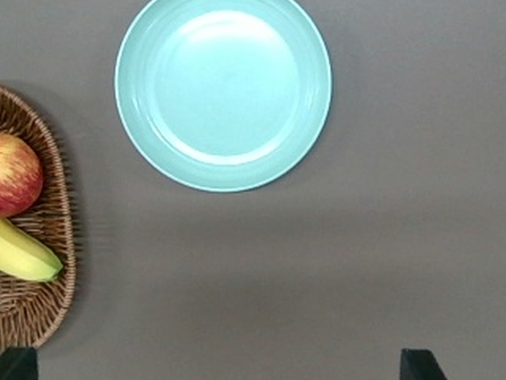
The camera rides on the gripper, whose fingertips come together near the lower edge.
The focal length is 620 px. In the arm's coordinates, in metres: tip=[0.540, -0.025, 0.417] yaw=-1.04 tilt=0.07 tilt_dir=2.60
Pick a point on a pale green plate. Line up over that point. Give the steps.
Pale green plate: at (223, 83)
Spot straight below the gripper: (275, 143)
Offset right in the image ≈ -0.047 m
Offset up in the image ≈ 0.056 m
Image right, in the arm's axes = (cos(yaw), sin(yaw)) = (cos(-1.04), sin(-1.04)) = (0.506, -0.862)
Image up, in the arm's axes = (-sin(yaw), cos(yaw)) = (0.862, 0.506)
Move = offset right × image right + offset up × image up = -0.047 × (0.506, -0.862) + 0.056 × (0.862, 0.506) = (0.024, 0.069) m
New position = tip + move = (0.540, -0.025) + (0.024, 0.069) = (0.564, 0.044) m
Distance to move = √(0.024² + 0.069²) = 0.073 m
Lined up already (within 0.02 m)? 0.073 ≥ 0.02, so no
